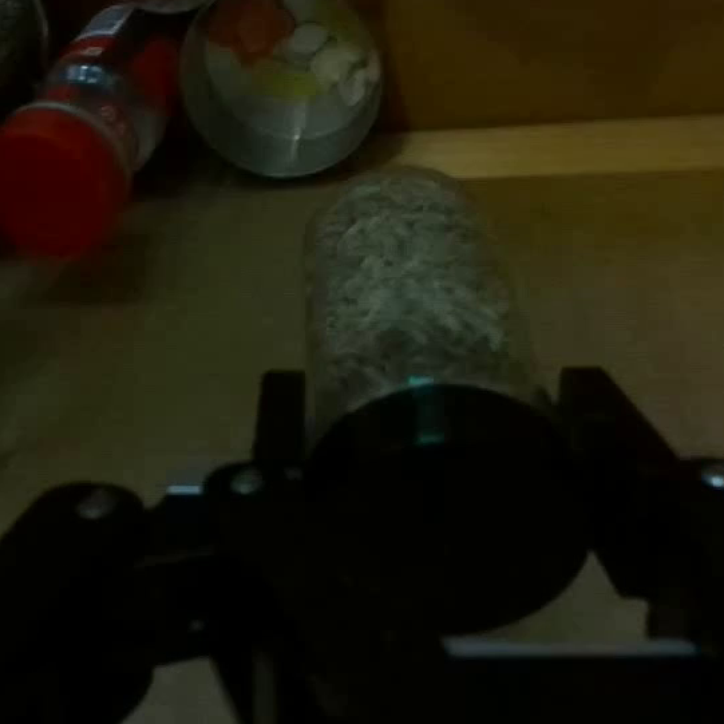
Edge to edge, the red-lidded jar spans 5 cm.
